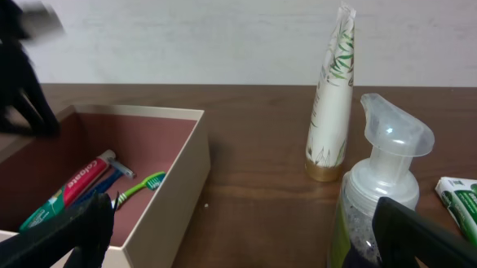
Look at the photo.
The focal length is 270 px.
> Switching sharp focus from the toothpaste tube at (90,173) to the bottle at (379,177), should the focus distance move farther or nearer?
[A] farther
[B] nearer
B
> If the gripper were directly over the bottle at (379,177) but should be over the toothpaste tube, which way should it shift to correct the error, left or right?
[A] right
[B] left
B
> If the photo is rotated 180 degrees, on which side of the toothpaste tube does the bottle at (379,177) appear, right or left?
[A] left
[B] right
A
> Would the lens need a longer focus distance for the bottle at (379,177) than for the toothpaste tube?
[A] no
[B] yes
A
